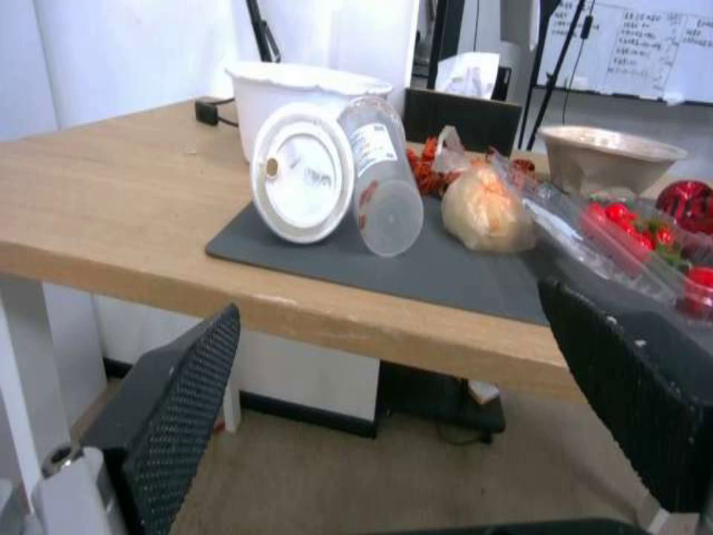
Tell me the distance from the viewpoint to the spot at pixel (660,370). 7.1 centimeters
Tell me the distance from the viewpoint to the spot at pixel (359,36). 73.5 centimeters
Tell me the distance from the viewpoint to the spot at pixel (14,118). 79.4 centimeters
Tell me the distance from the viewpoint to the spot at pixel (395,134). 34.8 centimeters
